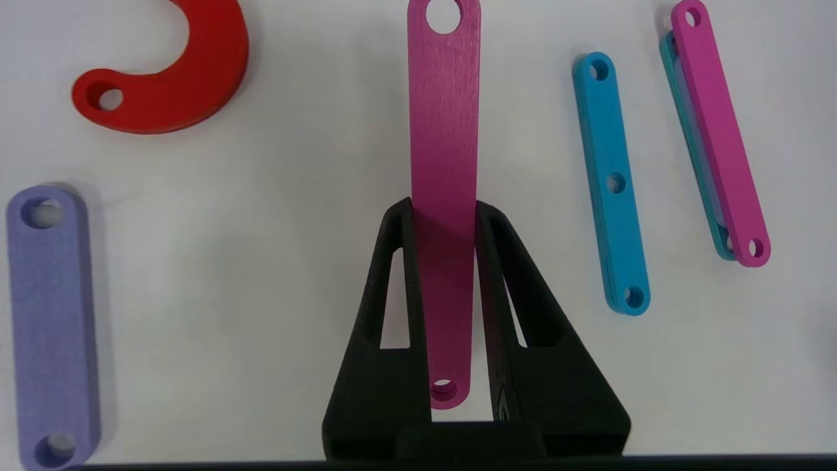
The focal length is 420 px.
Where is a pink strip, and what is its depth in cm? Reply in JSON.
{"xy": [443, 130], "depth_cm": 11.2}
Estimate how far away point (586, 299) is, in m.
0.183
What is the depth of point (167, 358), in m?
0.140
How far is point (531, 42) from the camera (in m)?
0.187
